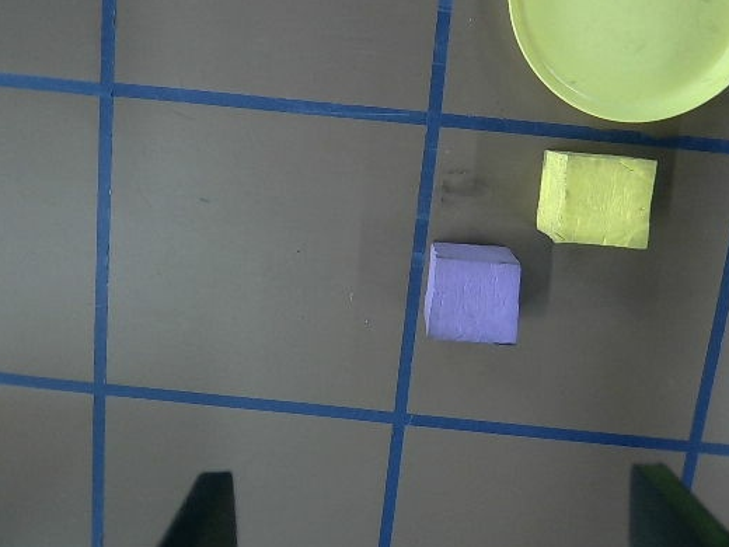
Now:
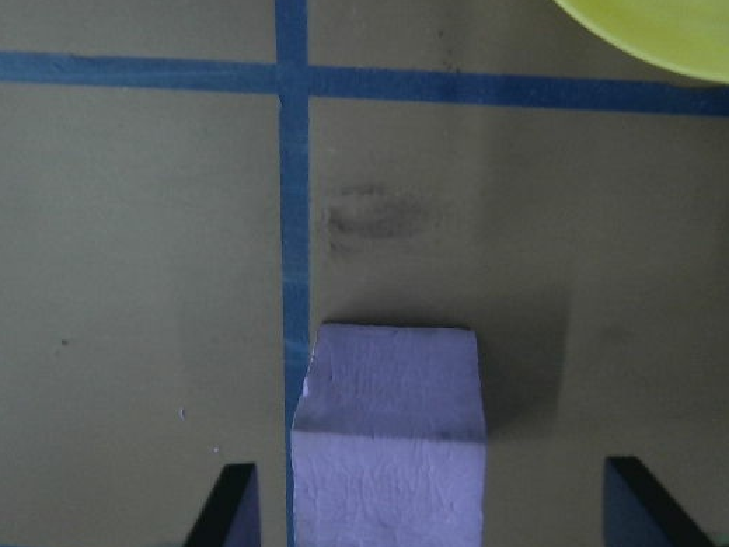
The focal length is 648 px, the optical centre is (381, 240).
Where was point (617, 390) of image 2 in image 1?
[581, 286]
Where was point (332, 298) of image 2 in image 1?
[439, 228]
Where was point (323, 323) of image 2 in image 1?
[433, 242]
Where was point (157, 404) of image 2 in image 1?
[337, 291]
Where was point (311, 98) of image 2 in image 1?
[441, 128]
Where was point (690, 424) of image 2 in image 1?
[619, 308]
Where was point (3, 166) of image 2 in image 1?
[291, 153]
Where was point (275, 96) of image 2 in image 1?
[425, 125]
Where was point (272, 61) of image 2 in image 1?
[425, 110]
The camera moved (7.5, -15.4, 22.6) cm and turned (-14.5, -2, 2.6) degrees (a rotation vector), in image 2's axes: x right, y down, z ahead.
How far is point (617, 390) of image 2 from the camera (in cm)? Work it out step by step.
In image 1: (581, 286)
Lens distortion: small
Without the rotation = (581, 286) rotated by (14.5, 2, -2.6) degrees = (608, 110)
Disparity in y = 110 − 390 = -280 px
Pixels from centre = 110 − 240 = -130 px
Depth = (focal length × move down − pixels from centre × move ahead) / disparity = (648 × (-15.4) − (-130) × 22.6) / (-280) = (-9979.2 − (-2938)) / (-280) = -7041.2 / (-280) = 25.1 cm
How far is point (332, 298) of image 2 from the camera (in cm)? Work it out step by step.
In image 1: (439, 228)
Lens distortion: small
Without the rotation = (439, 228) rotated by (14.5, 2, -2.6) degrees = (460, 56)
Disparity in y = 56 − 298 = -242 px
Pixels from centre = 56 − 240 = -184 px
Depth = (focal length × move down − pixels from centre × move ahead) / disparity = (648 × (-15.4) − (-184) × 22.6) / (-242) = (-9979.2 − (-4158.4)) / (-242) = -5820.8 / (-242) = 24.1 cm
